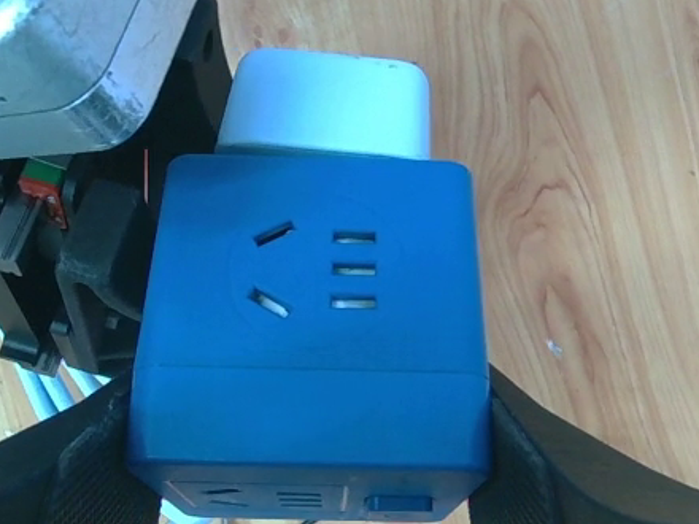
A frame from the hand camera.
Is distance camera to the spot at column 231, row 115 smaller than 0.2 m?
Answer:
yes
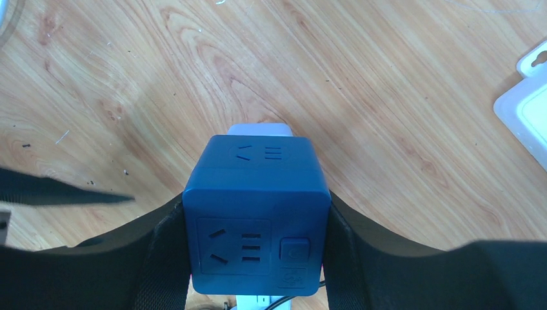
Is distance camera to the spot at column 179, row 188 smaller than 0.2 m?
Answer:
no
